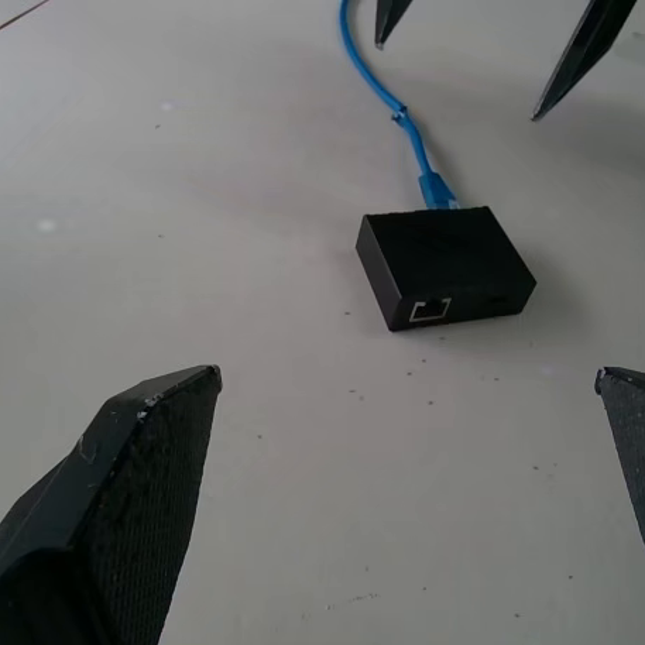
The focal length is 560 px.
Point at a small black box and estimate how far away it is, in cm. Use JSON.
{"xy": [441, 267], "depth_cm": 20.6}
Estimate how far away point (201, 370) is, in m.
0.097
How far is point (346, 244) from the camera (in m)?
0.230
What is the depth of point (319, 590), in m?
0.147
